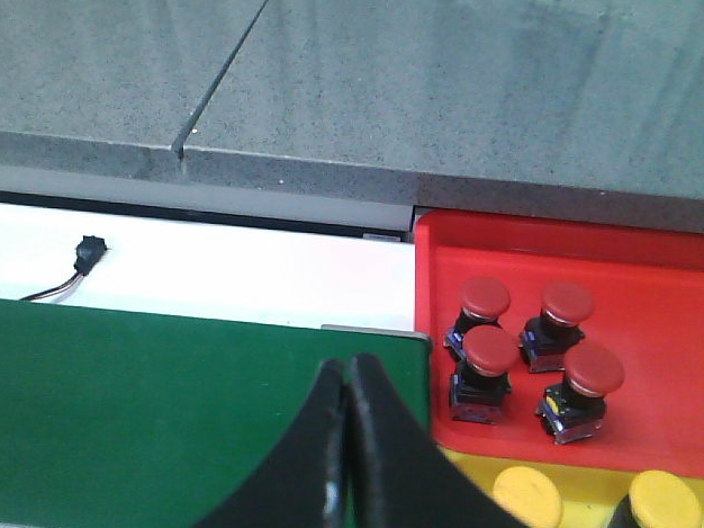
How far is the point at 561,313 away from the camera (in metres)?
0.408

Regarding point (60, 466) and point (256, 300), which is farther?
point (256, 300)

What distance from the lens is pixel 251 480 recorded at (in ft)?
0.239

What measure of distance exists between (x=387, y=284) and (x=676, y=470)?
0.856ft

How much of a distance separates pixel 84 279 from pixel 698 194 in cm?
55.2

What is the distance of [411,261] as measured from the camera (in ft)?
1.793

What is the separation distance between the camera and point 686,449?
412 mm

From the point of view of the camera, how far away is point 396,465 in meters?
0.075

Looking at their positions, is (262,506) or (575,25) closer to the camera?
(262,506)

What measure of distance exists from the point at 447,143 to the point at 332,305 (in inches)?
7.44

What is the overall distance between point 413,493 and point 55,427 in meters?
0.328

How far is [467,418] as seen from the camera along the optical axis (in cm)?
41.6

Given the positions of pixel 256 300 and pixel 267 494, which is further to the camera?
pixel 256 300

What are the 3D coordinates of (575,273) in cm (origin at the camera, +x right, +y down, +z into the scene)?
(21.6, 0.9, 54.1)

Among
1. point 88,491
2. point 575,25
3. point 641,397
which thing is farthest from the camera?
point 575,25

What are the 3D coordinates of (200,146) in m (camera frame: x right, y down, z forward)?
(-0.138, -0.106, 0.500)

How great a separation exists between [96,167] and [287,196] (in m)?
0.182

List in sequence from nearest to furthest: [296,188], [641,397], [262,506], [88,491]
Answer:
[262,506], [88,491], [641,397], [296,188]

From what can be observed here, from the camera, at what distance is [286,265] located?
534 mm

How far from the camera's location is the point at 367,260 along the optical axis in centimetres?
54.5

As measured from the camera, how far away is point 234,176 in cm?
51.6

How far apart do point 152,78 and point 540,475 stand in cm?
52.4

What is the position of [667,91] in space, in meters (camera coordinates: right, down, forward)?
(0.354, -0.194, 0.627)
